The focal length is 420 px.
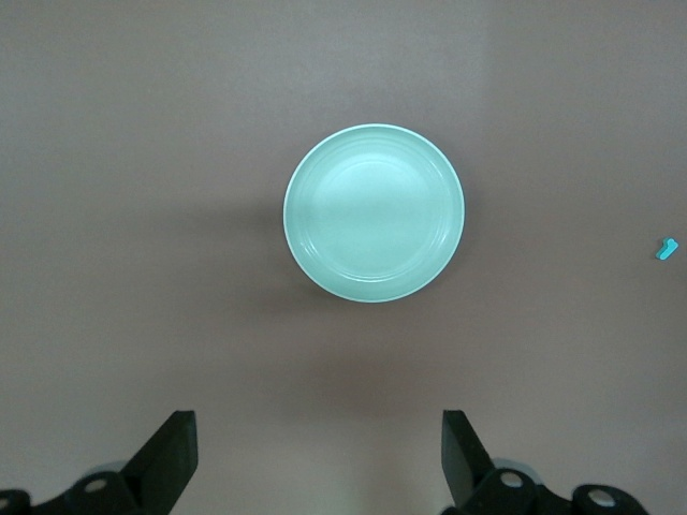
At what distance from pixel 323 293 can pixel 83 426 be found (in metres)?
0.371

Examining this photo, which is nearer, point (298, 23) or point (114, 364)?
point (298, 23)

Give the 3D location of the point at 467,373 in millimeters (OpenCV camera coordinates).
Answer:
(158, 147, 545)

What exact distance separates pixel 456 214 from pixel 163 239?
0.334 meters

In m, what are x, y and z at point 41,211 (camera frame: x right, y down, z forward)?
(-0.343, -0.056, 0.462)

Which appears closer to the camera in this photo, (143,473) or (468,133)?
(143,473)

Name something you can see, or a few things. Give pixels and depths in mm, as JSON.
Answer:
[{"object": "green plate", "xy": [375, 212], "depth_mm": 474}]

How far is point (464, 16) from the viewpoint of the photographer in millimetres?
421

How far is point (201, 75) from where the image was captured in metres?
0.427

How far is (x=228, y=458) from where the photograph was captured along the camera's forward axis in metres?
0.571

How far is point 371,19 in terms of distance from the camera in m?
0.418

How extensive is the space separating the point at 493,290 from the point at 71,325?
20.44 inches

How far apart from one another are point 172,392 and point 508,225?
46.9 centimetres

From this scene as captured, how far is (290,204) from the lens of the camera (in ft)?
1.475

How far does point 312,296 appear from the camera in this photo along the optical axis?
505 millimetres

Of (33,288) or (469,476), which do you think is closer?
(469,476)

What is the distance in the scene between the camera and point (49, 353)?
51.4 cm

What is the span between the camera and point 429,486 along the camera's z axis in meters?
0.601
